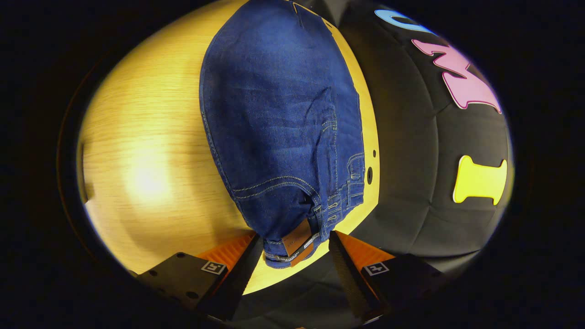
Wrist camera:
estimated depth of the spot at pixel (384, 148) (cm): 45.4
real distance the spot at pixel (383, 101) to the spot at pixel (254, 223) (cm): 56.6
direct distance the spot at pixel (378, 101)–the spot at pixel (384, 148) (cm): 20.3
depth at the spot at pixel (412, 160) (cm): 36.8
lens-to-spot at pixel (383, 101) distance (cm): 40.3
